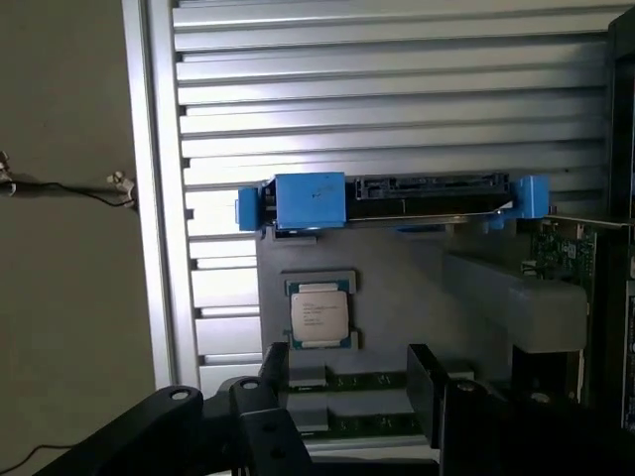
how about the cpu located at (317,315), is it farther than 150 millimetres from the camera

yes

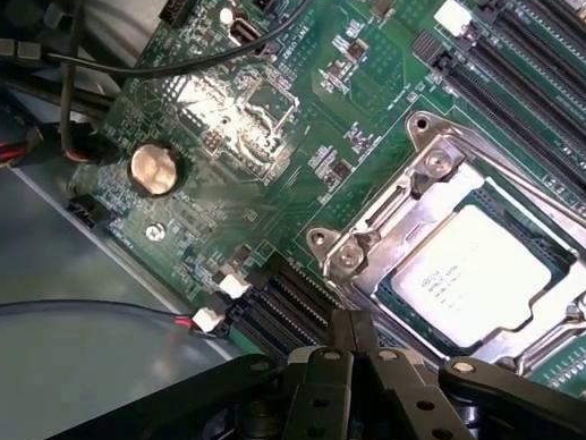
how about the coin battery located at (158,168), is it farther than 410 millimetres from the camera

no

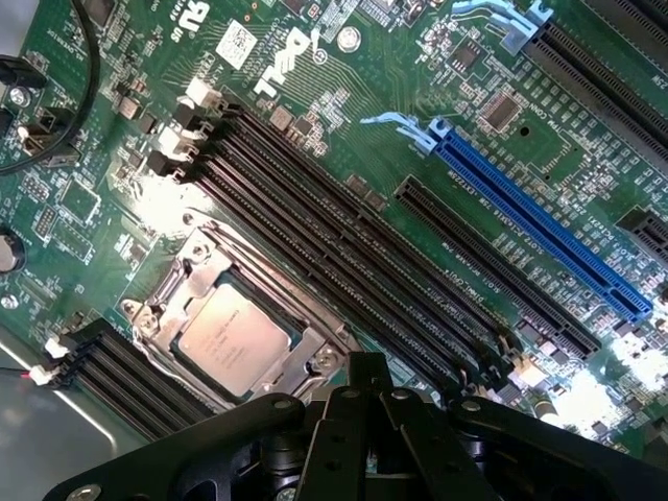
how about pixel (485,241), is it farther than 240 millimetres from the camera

no

